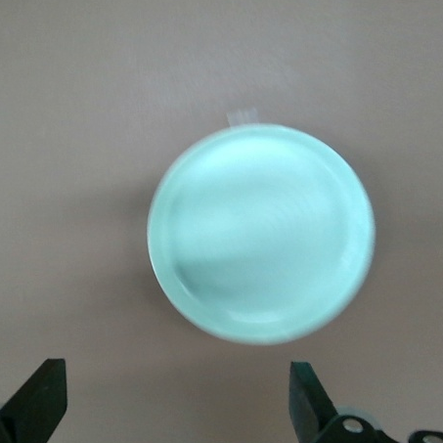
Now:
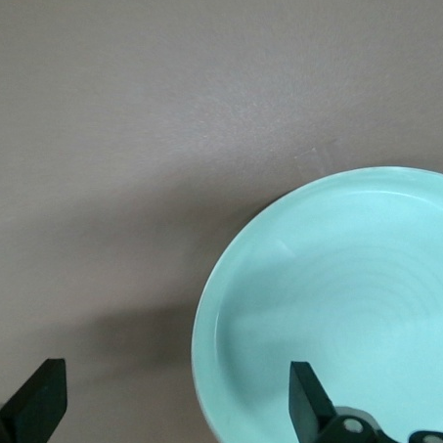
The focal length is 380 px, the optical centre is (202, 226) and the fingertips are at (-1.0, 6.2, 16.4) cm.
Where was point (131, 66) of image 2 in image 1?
[131, 42]
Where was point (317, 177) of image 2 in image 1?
[238, 129]
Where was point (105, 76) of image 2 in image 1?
[114, 46]
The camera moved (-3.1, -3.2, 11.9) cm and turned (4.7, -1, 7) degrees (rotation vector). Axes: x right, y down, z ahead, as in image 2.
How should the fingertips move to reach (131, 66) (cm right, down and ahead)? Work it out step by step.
In image 1: (131, 42)
Lens distortion: small, but there's too little parallax to triangulate reliably
Estimated depth ≈ 18.5 cm
Right of the camera = (x - centre x) * depth / focal length = (131 - 202) * 18.5 / 380 = -3.5 cm
Down from the camera = (y - centre y) * depth / focal length = (66 - 226) * 18.5 / 380 = -7.8 cm
Offset = (right, down, depth) - fingertips = (-3.5, -7.8, 18.5) - (-1.0, 6.2, 16.4) = (-2.5, -14.0, 2.1) cm
Between the fingers? no
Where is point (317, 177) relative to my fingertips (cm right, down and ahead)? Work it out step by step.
In image 1: (238, 129)
Lens distortion: small
Corrected for the turn = (238, 129) rotated by (-4.7, 1, -7) degrees = (234, 157)
Disparity in x = 234 - 317 = -83 px
Pixels from centre = 234 - 202 = 32 px
Depth = (focal length * move right - pixels from centre * move ahead) / disparity = (380 * (-3.1) - 32 * 11.9) / (-83) = (-1178 - 380.8) / (-83) = -1558.8 / (-83) = 18.8 cm
Right of the camera = (x - centre x) * depth / focal length = (317 - 202) * 18.8 / 380 = 5.7 cm
Down from the camera = (y - centre y) * depth / focal length = (177 - 226) * 18.8 / 380 = -2.4 cm
Offset = (right, down, depth) - fingertips = (5.7, -2.4, 18.8) - (-1.0, 6.2, 16.4) = (6.7, -8.6, 2.4) cm
Between the fingers? no
